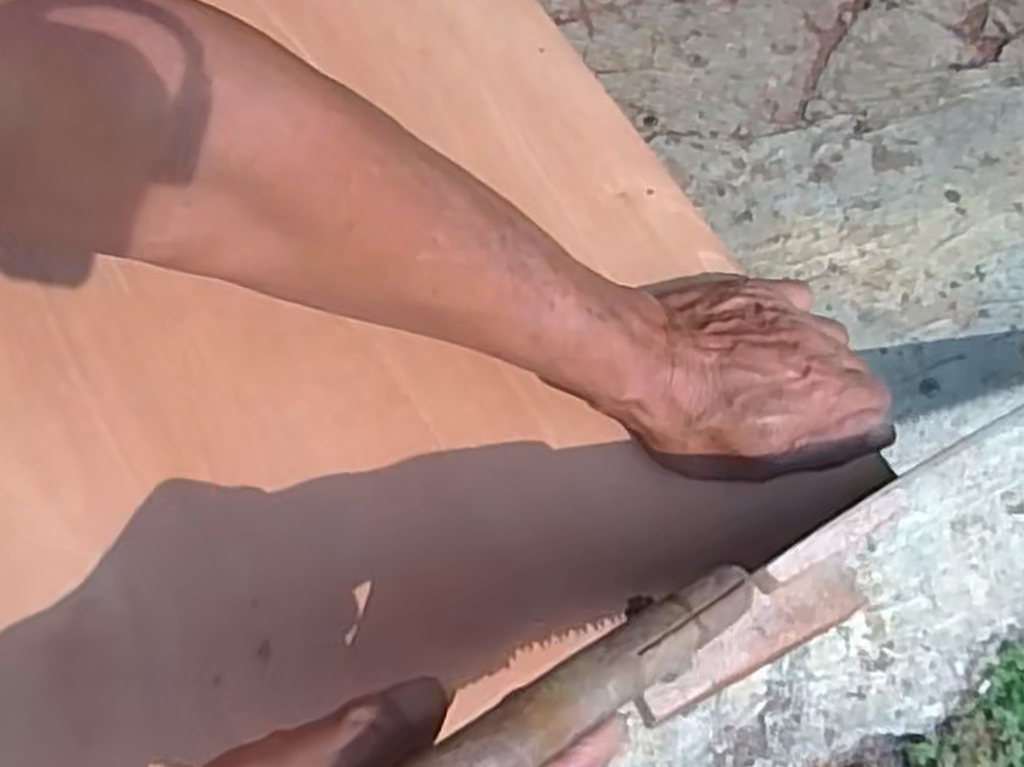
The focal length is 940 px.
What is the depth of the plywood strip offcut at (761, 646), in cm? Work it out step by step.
Edge pixels: (644, 697), (856, 577)
Actual span ~ 11.3 cm
Span in pixels = sqrt((856 - 644)**2 + (697 - 577)**2) = 244 px
Depth = focal length * actual span / span in pixels = 940 * 11.3 / 244 = 43.5 cm
